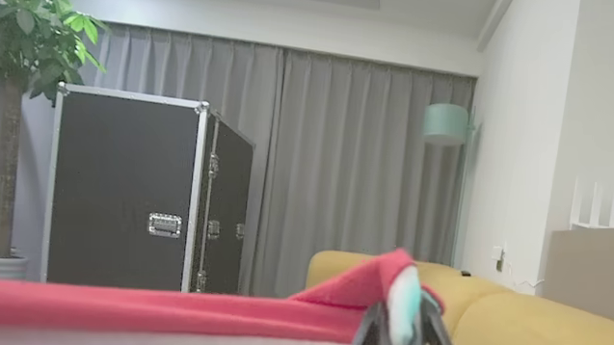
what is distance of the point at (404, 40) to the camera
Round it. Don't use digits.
eleven feet
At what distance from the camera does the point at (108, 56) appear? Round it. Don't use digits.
twelve feet
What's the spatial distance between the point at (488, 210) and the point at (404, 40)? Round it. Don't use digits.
five feet
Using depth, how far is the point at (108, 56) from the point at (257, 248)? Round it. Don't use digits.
five feet
